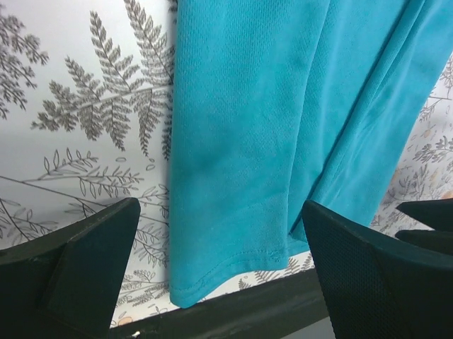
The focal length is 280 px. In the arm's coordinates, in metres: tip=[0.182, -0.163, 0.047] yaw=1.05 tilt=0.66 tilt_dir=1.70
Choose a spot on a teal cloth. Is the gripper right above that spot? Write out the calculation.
Teal cloth: at (301, 95)
Where the gripper would land: (198, 186)
Gap right in the picture ≈ 0.072 m
Gap up in the picture ≈ 0.047 m
Picture right, in the arm's axes = (cos(yaw), sin(yaw)) = (cos(1.05), sin(1.05)) = (0.498, 0.867)
Picture up, in the arm's axes = (-sin(yaw), cos(yaw)) = (-0.867, 0.498)
Move = gap right × picture right + gap up × picture up = 0.072 × (0.498, 0.867) + 0.047 × (-0.867, 0.498) = (-0.005, 0.086) m
Target = tip + move = (0.182, -0.163) + (-0.005, 0.086) = (0.177, -0.077) m
Length of the move = √((-0.005)² + 0.086²) = 0.086 m
Lined up (within 0.02 m)? 0.086 ≥ 0.02, so no
